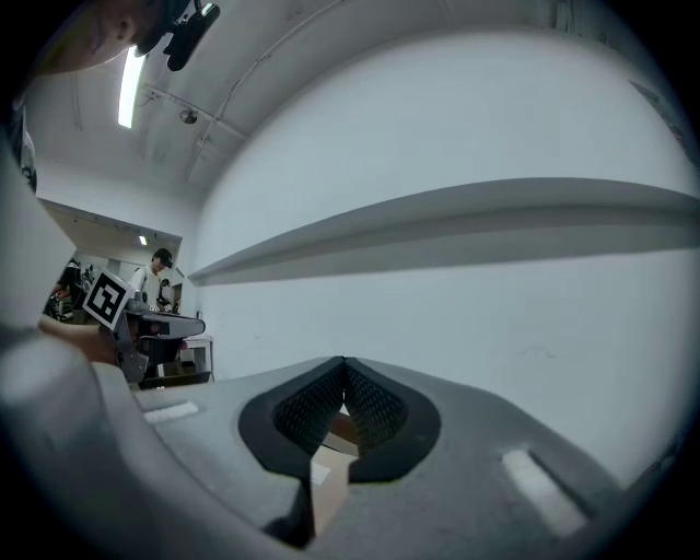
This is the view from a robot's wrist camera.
Prompt: How far back from pixel (404, 191) is pixel (325, 335) along the optical axis?
Response: The gap is 269 mm.

Prompt: am i right that pixel (275, 148) is further from camera than pixel (366, 292)
Response: Yes

Prompt: Pixel (296, 248) to pixel (220, 325), how far?
Response: Best guess: 1224 mm.

Prompt: In this picture, how far from the camera is pixel (220, 325)?
Response: The depth is 1300 mm.

Prompt: Looking at this photo, is pixel (404, 197) or pixel (296, 248) farther from where the picture was taken?
Response: Pixel (296, 248) is further away.

Prompt: How far is pixel (404, 191) away from pixel (366, 292)?
Response: Roughly 342 mm.

